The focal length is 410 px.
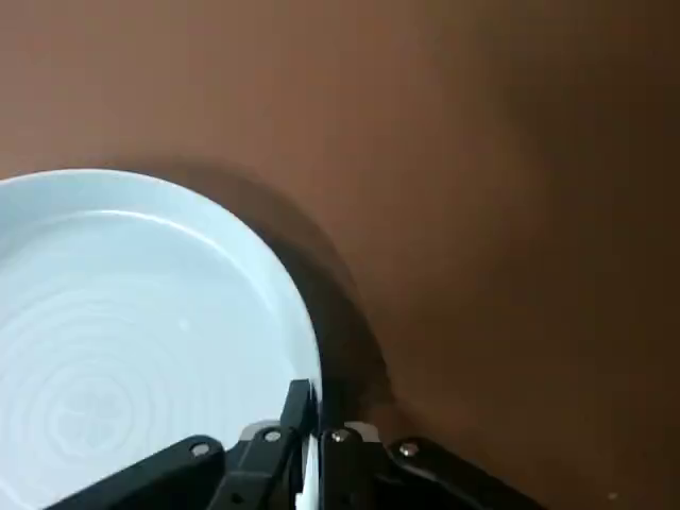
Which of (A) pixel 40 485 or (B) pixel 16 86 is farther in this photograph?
(B) pixel 16 86

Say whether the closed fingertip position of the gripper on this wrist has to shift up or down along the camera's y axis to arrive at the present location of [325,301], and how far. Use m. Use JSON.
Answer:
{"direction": "up", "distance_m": 0.036}

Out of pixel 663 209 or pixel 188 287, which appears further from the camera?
pixel 663 209

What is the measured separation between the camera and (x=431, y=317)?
0.178m

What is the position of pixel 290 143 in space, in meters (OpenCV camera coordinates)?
(-0.023, -0.051, 0.184)

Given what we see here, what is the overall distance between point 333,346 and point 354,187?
0.070 m

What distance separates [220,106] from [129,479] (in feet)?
0.492

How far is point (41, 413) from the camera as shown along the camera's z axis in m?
0.155

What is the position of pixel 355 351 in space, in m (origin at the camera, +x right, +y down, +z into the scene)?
(0.006, 0.039, 0.172)

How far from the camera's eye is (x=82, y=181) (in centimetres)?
15.8

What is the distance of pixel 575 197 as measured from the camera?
19.3 cm

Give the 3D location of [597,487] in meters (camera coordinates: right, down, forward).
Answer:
(0.109, 0.098, 0.173)

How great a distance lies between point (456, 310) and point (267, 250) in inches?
3.38

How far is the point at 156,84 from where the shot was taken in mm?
183

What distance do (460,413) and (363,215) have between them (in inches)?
3.70

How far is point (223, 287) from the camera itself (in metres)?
0.167

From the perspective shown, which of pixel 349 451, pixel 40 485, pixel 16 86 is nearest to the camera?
pixel 349 451

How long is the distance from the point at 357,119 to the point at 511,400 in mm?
141

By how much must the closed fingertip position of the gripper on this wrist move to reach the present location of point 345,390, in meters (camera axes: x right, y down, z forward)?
(0.010, 0.000, 0.013)

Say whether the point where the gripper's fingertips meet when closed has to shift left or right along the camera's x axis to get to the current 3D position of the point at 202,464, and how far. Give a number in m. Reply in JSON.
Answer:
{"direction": "left", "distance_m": 0.025}

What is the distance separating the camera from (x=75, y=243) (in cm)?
16.6

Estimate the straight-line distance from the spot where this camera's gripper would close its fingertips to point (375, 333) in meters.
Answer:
0.037

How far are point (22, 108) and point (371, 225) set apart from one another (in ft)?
0.520

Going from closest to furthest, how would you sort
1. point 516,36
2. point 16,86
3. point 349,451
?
point 349,451 → point 16,86 → point 516,36

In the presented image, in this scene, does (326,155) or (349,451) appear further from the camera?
(326,155)

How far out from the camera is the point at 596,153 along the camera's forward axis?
19.8 centimetres

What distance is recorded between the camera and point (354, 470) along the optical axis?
3.55 inches
